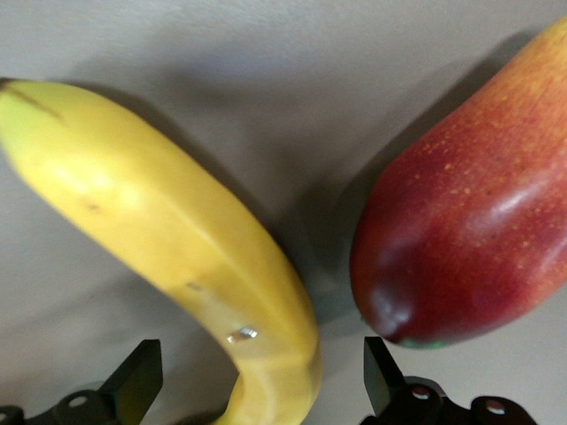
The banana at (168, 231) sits 9 cm from the gripper's fingertips.
